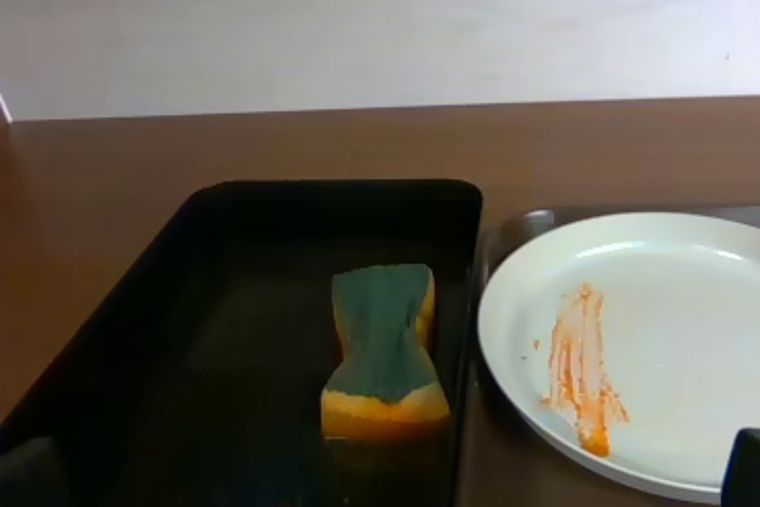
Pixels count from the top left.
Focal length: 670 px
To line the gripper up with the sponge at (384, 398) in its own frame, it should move 0.7 centimetres left and 11.4 centimetres down.
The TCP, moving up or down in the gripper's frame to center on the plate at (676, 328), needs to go 11.7 centimetres down.
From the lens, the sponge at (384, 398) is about 28.2 centimetres away.
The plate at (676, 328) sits 27.6 centimetres from the gripper's fingertips.
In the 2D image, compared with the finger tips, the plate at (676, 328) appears higher.
